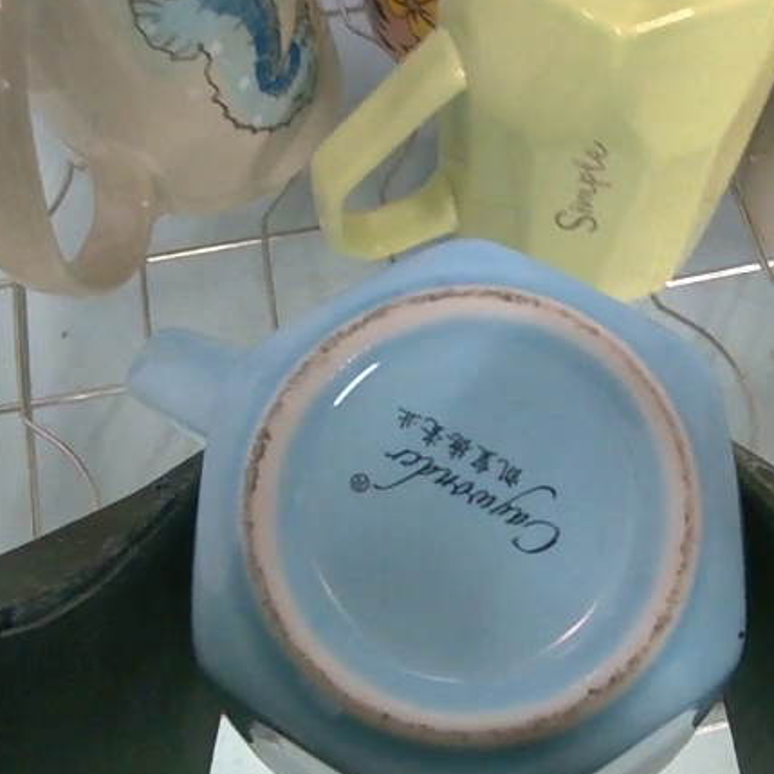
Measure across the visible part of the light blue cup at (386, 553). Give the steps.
True span ≈ 6.0 cm
Opposite edges: (193, 603), (732, 464)
Span in pixels = √((732 − 193)² + (603 − 464)²) = 557 px
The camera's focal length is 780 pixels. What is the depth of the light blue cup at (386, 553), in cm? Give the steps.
Distance from the camera = focal length × true span ÷ span in pixels = 780 × 6.0 ÷ 557 = 8.4 cm
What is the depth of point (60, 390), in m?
0.23
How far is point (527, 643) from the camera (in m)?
0.08
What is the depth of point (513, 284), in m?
0.09
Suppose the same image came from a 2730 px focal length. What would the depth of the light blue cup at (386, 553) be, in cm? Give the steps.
Distance from the camera = focal length × true span ÷ span in pixels = 2730 × 6.0 ÷ 557 = 29.4 cm
